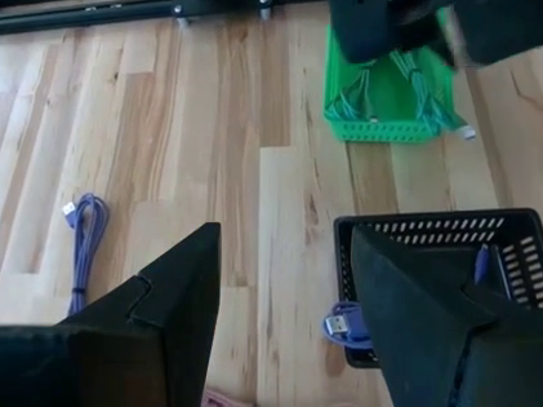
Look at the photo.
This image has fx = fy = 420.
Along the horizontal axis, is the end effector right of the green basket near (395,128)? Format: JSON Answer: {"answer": false}
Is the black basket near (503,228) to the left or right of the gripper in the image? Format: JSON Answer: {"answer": "right"}
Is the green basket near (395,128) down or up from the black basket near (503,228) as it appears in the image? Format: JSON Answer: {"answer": "up"}
